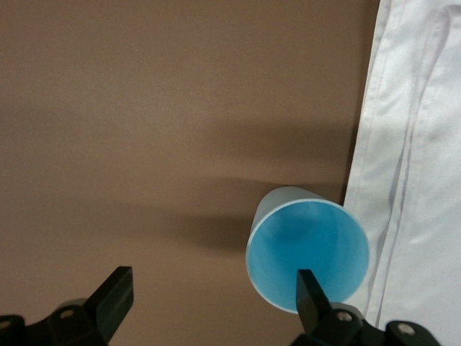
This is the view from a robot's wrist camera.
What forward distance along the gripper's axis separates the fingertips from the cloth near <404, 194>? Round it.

approximately 3 in

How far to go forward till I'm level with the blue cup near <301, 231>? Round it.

approximately 4 in

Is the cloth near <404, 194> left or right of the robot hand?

right

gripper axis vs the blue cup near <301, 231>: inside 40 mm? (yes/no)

no

